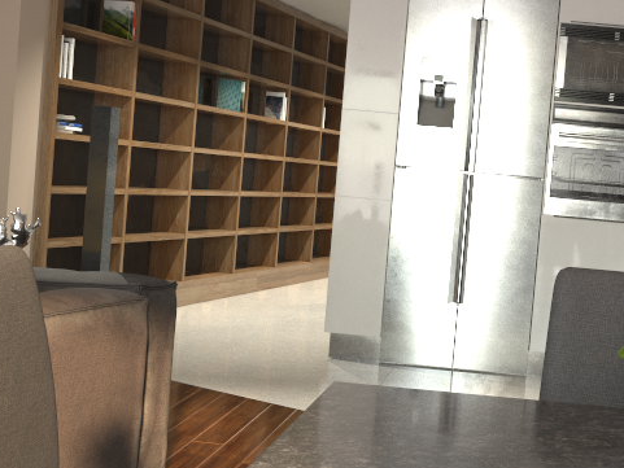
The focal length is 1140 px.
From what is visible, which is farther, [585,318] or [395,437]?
[585,318]

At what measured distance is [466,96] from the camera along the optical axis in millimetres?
6576

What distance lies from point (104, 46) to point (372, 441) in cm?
663

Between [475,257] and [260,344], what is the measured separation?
1.48 metres

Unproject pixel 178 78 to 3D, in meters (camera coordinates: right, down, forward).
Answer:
(-0.96, -1.14, 8.65)

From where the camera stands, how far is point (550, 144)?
6.50m

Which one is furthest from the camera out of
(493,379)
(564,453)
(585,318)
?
(493,379)

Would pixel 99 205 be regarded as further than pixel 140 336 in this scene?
Yes

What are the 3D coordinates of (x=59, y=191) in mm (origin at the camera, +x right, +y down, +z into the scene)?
(-1462, -252, 7057)

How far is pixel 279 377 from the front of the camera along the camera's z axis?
606 centimetres

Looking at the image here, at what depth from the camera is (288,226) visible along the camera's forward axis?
35.7 feet

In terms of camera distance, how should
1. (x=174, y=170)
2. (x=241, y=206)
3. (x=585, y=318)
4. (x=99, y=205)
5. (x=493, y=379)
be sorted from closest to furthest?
(x=585, y=318) < (x=99, y=205) < (x=493, y=379) < (x=174, y=170) < (x=241, y=206)

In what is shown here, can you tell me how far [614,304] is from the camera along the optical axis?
2.09 metres

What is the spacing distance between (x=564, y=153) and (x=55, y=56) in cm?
297

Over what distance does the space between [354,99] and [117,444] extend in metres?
3.56

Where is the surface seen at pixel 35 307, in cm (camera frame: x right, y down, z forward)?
(-38, 10, 169)

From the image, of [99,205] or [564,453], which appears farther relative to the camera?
[99,205]

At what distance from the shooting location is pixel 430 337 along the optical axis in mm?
6675

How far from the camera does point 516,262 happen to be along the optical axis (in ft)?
21.5

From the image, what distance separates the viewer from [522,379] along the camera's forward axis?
6.47 meters

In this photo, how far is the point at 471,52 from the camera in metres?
6.56

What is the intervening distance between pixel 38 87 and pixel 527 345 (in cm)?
316

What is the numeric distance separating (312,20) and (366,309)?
181 inches
